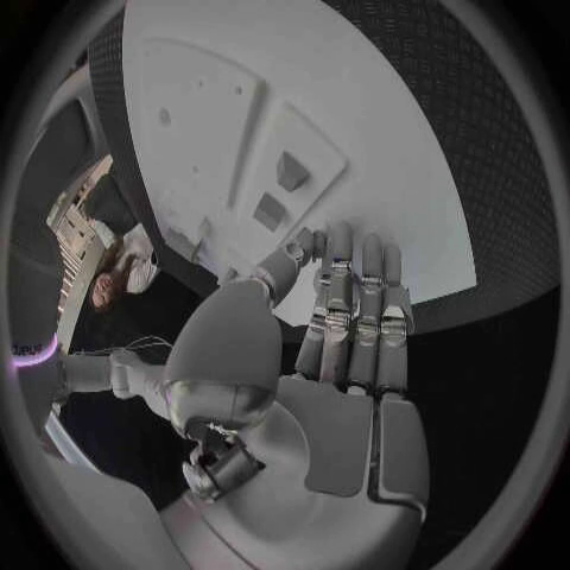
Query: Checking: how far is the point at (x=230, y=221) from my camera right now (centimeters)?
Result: roughly 17.3cm
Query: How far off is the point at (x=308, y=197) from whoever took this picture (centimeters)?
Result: roughly 11.0cm
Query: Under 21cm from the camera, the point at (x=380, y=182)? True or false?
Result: true
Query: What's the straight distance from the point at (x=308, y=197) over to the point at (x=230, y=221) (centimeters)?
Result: roughly 10.1cm
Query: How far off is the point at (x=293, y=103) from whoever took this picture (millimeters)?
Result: roughly 72mm
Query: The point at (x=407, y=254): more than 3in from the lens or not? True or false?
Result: true
